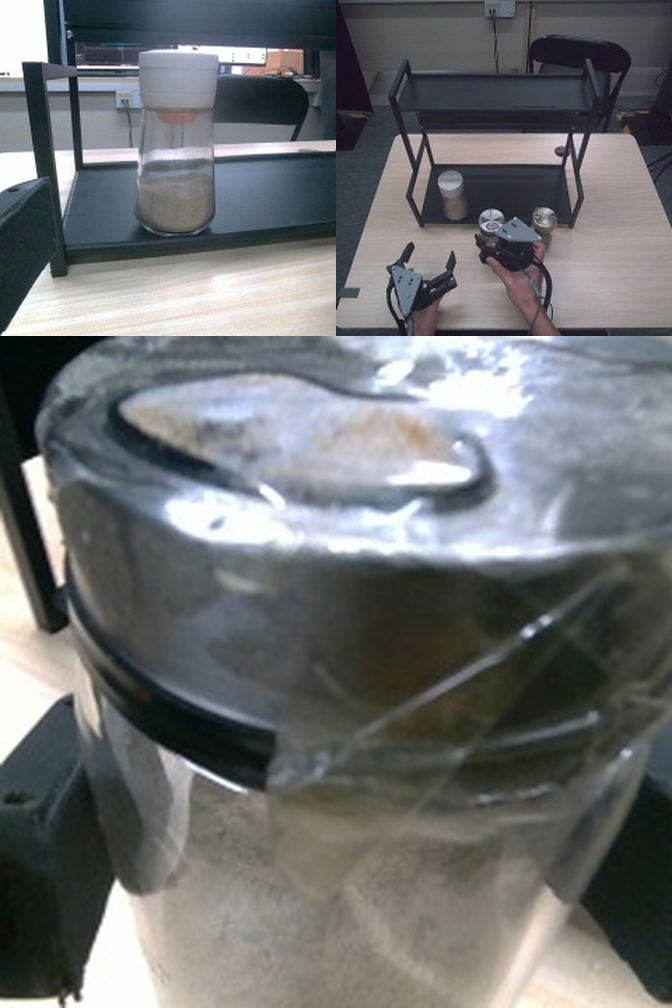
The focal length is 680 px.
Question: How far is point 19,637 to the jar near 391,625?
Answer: 9.8 inches

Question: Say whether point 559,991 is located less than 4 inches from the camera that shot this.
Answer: No

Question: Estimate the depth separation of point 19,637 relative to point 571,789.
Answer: 7.8 inches

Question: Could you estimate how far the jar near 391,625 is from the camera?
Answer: 2.0 inches

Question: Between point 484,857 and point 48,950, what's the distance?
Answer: 1.8 inches

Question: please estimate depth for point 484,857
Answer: 2.5 inches

